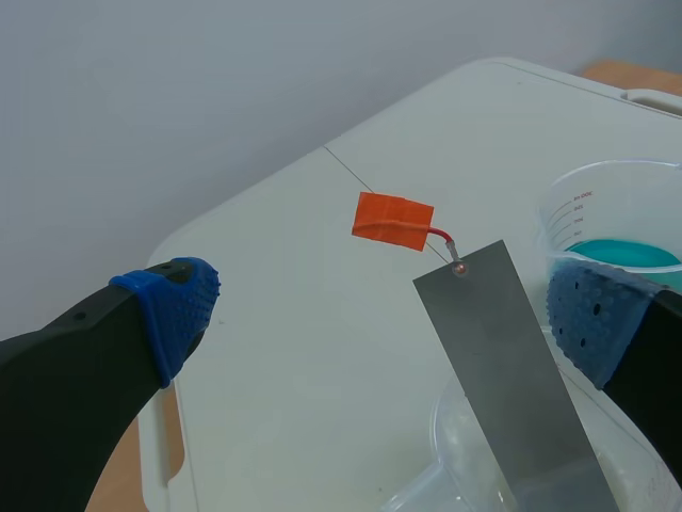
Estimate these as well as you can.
- Who's closer to the camera, the surface at (37, 54) or the plate located at (512, 363)?
- The plate located at (512, 363)
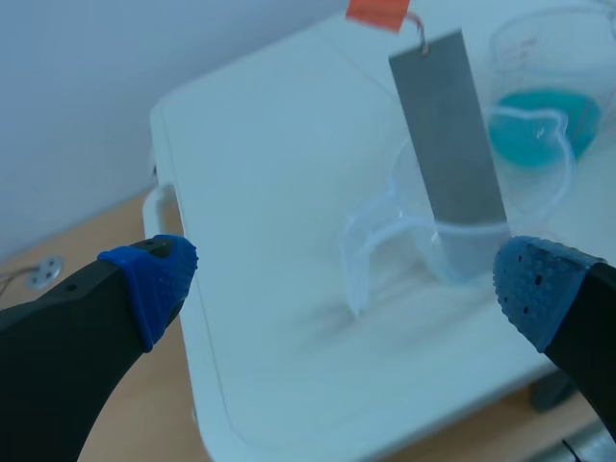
- Who's closer to the camera, the plate located at (449, 124) or the surface at (556, 133)?
- The plate located at (449, 124)
